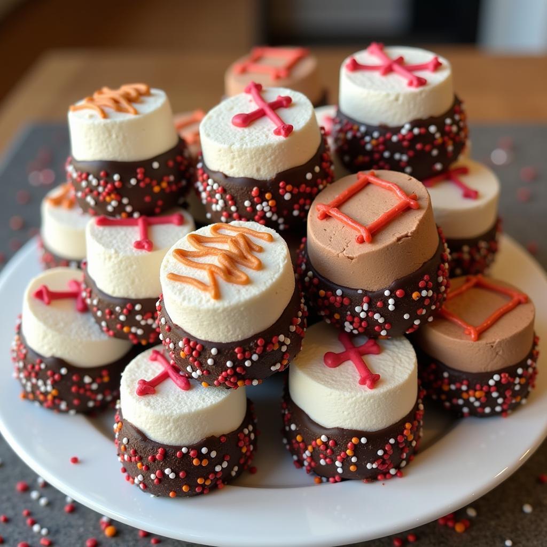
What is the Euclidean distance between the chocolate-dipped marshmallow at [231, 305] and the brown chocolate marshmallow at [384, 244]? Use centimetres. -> 4.0 centimeters
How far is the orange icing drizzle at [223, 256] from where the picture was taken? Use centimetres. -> 25.9 centimeters
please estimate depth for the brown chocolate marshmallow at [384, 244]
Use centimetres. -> 26.5 centimeters
